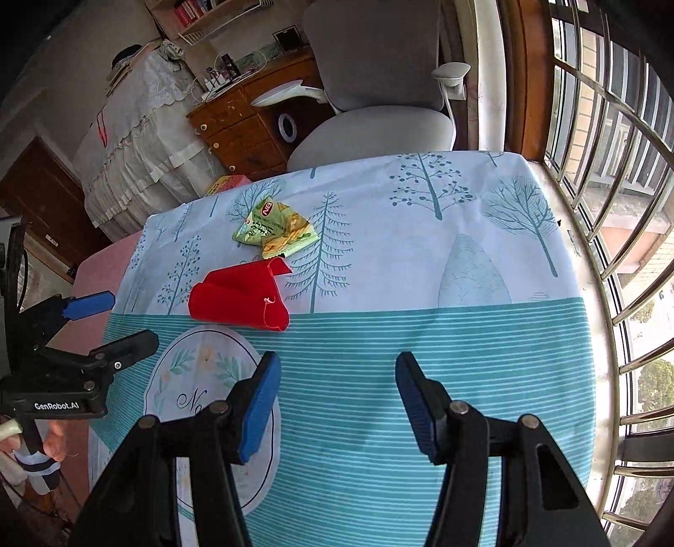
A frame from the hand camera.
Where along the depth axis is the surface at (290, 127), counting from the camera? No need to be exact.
1.05 m
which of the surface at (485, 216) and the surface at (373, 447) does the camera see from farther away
the surface at (485, 216)
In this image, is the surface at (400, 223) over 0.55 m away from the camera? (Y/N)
N
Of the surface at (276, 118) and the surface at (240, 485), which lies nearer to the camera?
the surface at (240, 485)
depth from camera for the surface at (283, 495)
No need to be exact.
0.14 m
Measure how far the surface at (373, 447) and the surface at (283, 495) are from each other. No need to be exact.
0.08 m
